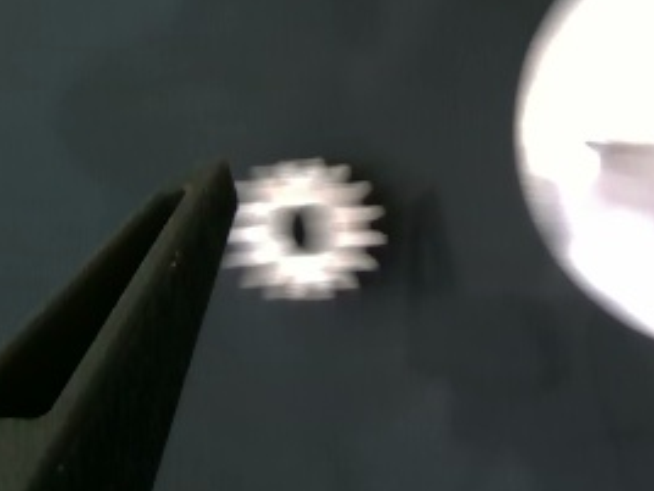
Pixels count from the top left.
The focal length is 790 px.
- What is the depth value of the loose gear seen at (306, 230) (centimetres)? No need to be exact.
= 24
- What is the depth value of pixel (111, 267) (centimetres)? No need to be exact.
= 10
- What is the depth value of pixel (172, 309) (centimetres)? No need to be exact.
= 11
